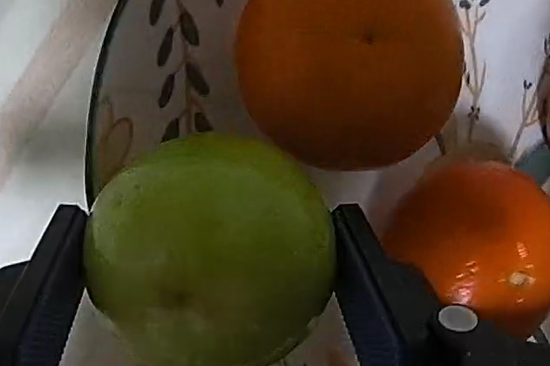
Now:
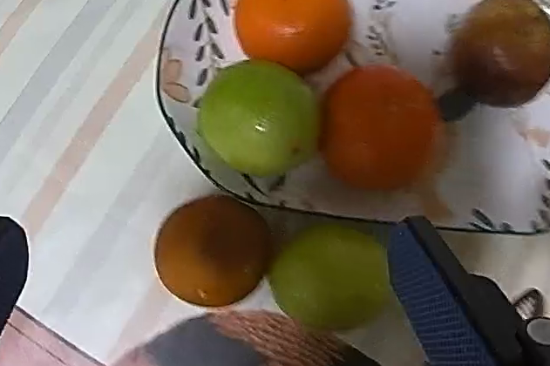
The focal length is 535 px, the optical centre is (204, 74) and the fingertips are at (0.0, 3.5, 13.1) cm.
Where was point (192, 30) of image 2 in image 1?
[154, 44]
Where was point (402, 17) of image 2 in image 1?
[495, 26]
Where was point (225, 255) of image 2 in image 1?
out of view
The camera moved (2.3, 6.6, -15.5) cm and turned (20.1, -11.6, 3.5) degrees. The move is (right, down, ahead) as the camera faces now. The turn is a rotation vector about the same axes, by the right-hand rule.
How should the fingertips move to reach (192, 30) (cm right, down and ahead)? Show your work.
Same point in image 1: (154, 44)
Lens distortion: small
With the camera's turn undone = (154, 44) rotated by (-20.1, 11.6, -3.5) degrees = (268, 237)
Shift in y = 237 - 30 = 207 px
Pixels from centre = 237 - 74 = 163 px
Depth = (focal length * move down - pixels from centre * move ahead) / shift = (535 * 6.6 - 163 * (-15.5)) / 207 = (3531 - (-2526.5)) / 207 = 6057.5 / 207 = 29.3 cm
Right of the camera = (x - centre x) * depth / focal length = (192 - 204) * 29.3 / 535 = -0.7 cm
Down from the camera = (y - centre y) * depth / focal length = (30 - 74) * 29.3 / 535 = -2.4 cm
Offset = (right, down, depth) - fingertips = (-0.7, -2.4, 29.3) - (0.0, 3.5, 13.1) = (-0.7, -5.9, 16.2) cm
If I closed now, would that point be between the fingertips? no
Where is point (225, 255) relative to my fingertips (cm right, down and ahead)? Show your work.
Same point in image 1: out of view, so can't triangulate
Estimated depth: about 21.9 cm
Right of the camera: about 0.9 cm
Down from the camera: about 7.7 cm
Offset = (right, down, depth) - fingertips = (0.9, 7.7, 21.9) - (0.0, 3.5, 13.1) = (0.9, 4.2, 8.8) cm
If I closed now, would that point be between the fingertips? no
